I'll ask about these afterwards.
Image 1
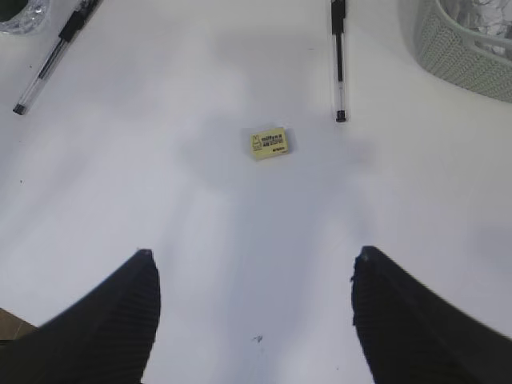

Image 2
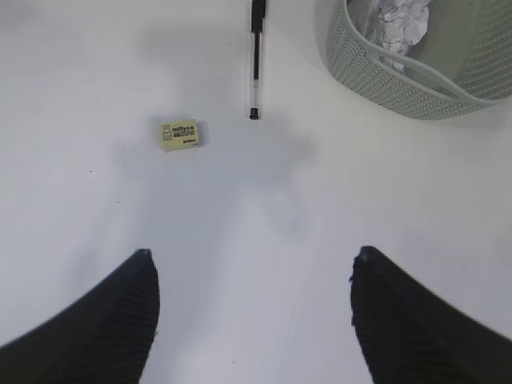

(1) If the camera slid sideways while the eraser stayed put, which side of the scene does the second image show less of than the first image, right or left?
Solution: left
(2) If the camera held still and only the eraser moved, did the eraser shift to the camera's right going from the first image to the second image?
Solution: no
